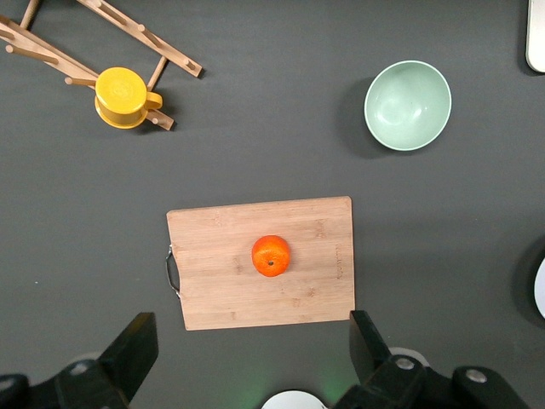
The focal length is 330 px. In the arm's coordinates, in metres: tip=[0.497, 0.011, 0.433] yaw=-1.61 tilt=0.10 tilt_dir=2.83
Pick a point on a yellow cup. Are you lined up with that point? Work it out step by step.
Yellow cup: pixel (123, 101)
Going straight down, the gripper lands at: (275, 197)
Offset right in the image ≈ -0.207 m
Offset up in the image ≈ 0.158 m
Image right, in the arm's axes = (cos(yaw), sin(yaw)) = (cos(-1.61), sin(-1.61)) = (-0.039, -0.999)
Image up, in the arm's axes = (-sin(yaw), cos(yaw)) = (0.999, -0.039)
Move = offset right · image right + offset up · image up = -0.207 · (-0.039, -0.999) + 0.158 · (0.999, -0.039) = (0.166, 0.201) m
Target = tip + move = (0.497, 0.011) + (0.166, 0.201) = (0.663, 0.212) m
Length of the move = √(0.166² + 0.201²) = 0.261 m
Lined up (within 0.02 m)? 0.261 ≥ 0.02, so no
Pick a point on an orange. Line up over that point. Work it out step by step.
Orange: pixel (271, 249)
Going straight down, the gripper lands at: (275, 197)
Offset right in the image ≈ -0.008 m
Offset up in the image ≈ -0.077 m
Image right, in the arm's axes = (cos(yaw), sin(yaw)) = (cos(-1.61), sin(-1.61)) = (-0.039, -0.999)
Image up, in the arm's axes = (-sin(yaw), cos(yaw)) = (0.999, -0.039)
Move = offset right · image right + offset up · image up = -0.008 · (-0.039, -0.999) + (-0.077) · (0.999, -0.039) = (-0.077, 0.011) m
Target = tip + move = (0.497, 0.011) + (-0.077, 0.011) = (0.420, 0.022) m
Length of the move = √((-0.077)² + 0.011²) = 0.078 m
Lined up before the move (within 0.02 m)? 0.078 ≥ 0.02, so no
